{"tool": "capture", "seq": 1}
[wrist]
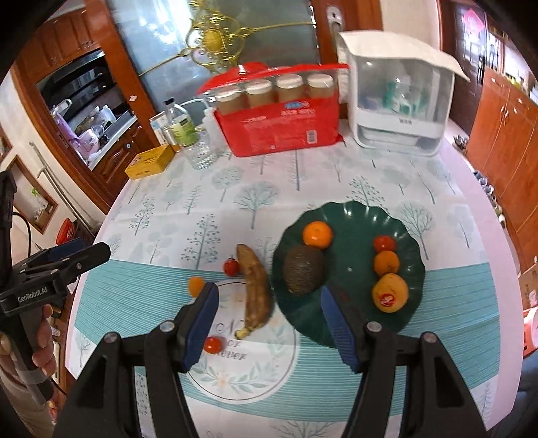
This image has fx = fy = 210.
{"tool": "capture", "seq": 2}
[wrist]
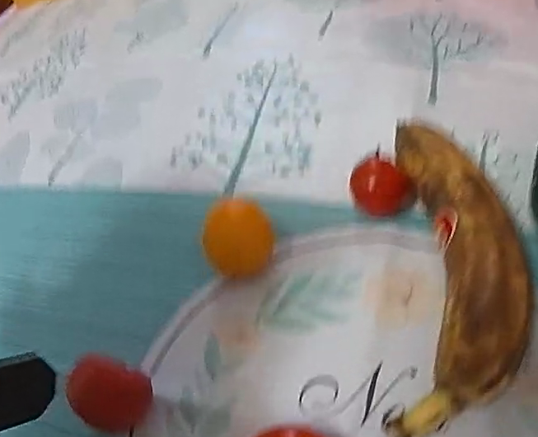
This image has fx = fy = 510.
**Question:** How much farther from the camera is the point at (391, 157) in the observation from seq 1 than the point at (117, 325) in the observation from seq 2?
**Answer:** 20cm.

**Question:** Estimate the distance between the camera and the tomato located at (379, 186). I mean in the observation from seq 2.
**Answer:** 22cm.

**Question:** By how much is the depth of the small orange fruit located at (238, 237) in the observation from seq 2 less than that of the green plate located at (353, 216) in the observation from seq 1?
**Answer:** 12cm.

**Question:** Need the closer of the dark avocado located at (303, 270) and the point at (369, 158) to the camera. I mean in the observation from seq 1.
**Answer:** The dark avocado located at (303, 270).

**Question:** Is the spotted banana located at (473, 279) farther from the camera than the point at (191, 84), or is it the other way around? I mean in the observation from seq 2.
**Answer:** The point at (191, 84).

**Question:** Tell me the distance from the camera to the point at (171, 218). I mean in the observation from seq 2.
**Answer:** 26cm.

